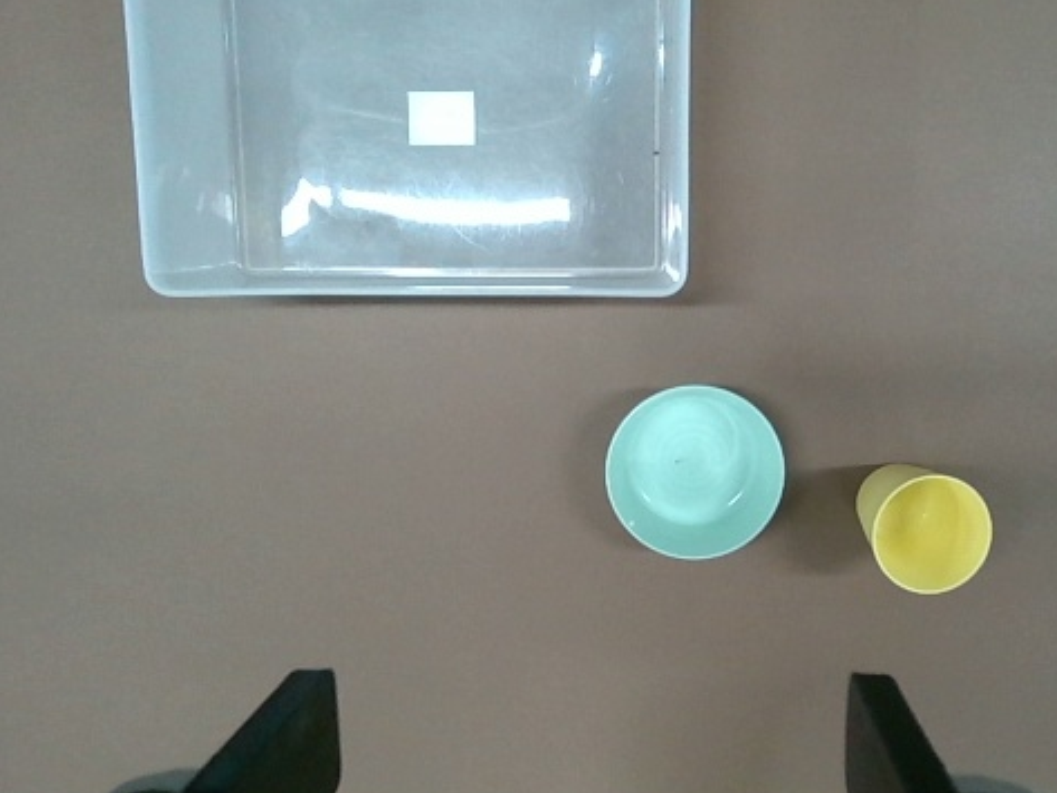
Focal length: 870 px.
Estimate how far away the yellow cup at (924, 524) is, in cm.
60.8
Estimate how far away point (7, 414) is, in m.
0.620
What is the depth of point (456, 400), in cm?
61.9
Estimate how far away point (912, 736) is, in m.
0.126
